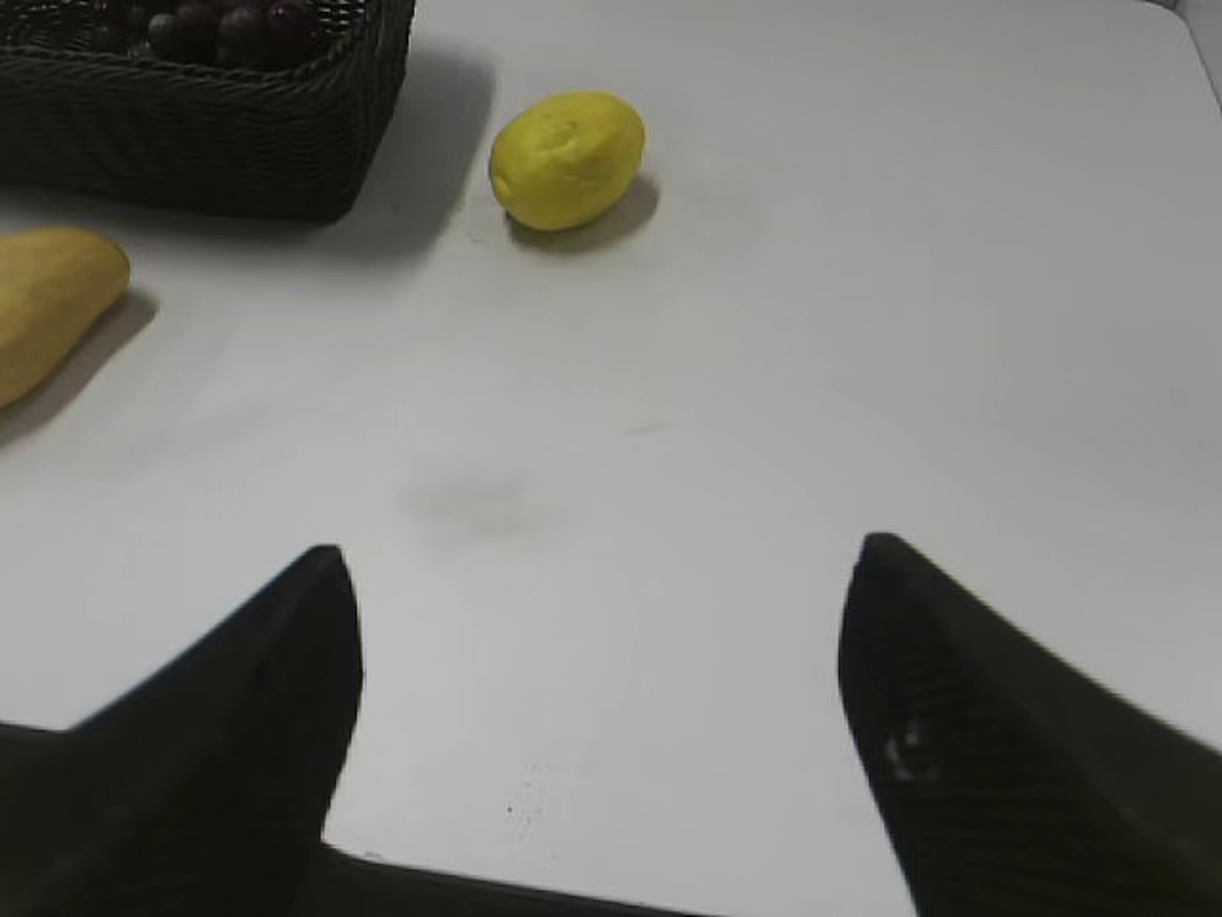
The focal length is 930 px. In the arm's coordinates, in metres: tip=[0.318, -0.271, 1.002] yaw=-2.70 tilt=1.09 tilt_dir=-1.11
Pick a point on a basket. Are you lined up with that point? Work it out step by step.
Basket: at (210, 117)
Spot straight below the gripper: below the picture
Error right in the picture ≈ -0.165 m
Error up in the picture ≈ 0.296 m
Picture right, in the arm's axes = (cos(yaw), sin(yaw)) = (cos(-2.70), sin(-2.70)) = (-0.904, -0.427)
Picture up, in the arm's axes = (-sin(yaw), cos(yaw)) = (0.427, -0.904)
Move = error right × picture right + error up × picture up = -0.165 × (-0.904, -0.427) + 0.296 × (0.427, -0.904) = (0.276, -0.197) m
Goal = tip + move = (0.318, -0.271) + (0.276, -0.197) = (0.594, -0.468) m
Length of the move = √(0.276² + (-0.197)²) = 0.339 m
Lined up (within 0.02 m)? 0.339 ≥ 0.02, so no
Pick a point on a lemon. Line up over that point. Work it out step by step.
Lemon: at (564, 159)
Spot straight below the gripper: below the picture
Error right in the picture ≈ -0.019 m
Error up in the picture ≈ 0.312 m
Picture right, in the arm's axes = (cos(yaw), sin(yaw)) = (cos(-2.70), sin(-2.70)) = (-0.904, -0.427)
Picture up, in the arm's axes = (-sin(yaw), cos(yaw)) = (0.427, -0.904)
Move = error right × picture right + error up × picture up = -0.019 × (-0.904, -0.427) + 0.312 × (0.427, -0.904) = (0.150, -0.274) m
Goal = tip + move = (0.318, -0.271) + (0.150, -0.274) = (0.468, -0.545) m
Length of the move = √(0.150² + (-0.274)²) = 0.312 m
Lined up already (within 0.02 m)? 0.312 ≥ 0.02, so no
